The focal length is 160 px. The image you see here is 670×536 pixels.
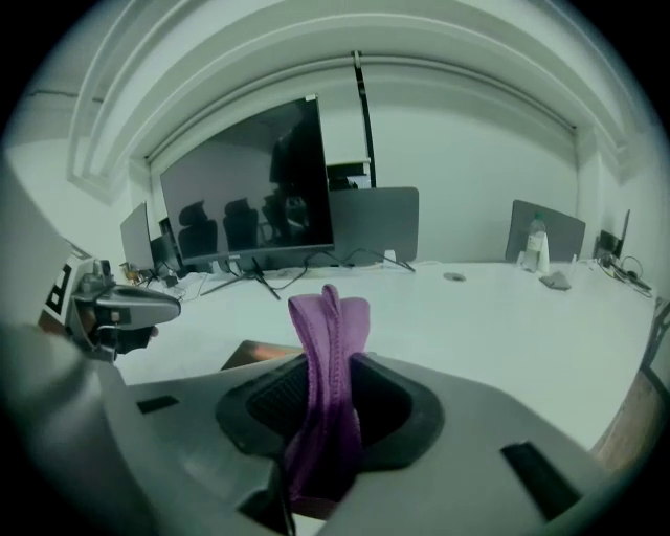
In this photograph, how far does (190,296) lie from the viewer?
0.444 meters

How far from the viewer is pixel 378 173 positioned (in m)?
0.653

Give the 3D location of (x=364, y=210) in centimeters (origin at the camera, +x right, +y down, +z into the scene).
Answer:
(8.9, -18.9, 45.8)

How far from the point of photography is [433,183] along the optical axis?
629mm

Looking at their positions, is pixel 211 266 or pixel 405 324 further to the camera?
pixel 211 266

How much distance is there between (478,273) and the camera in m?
0.405

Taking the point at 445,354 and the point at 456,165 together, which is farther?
the point at 456,165

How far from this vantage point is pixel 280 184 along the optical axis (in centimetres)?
32.9

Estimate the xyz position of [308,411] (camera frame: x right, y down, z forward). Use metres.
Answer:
(-0.018, 0.094, 0.086)

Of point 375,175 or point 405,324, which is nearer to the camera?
point 405,324

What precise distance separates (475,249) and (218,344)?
1135 mm

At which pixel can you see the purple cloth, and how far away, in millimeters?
[329,325], 107 millimeters

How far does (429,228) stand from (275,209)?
718 millimetres

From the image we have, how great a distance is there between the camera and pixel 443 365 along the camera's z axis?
176 millimetres

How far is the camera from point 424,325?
257mm

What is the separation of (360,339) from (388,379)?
41 millimetres

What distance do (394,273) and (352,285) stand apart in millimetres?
143

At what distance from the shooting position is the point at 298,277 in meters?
0.508
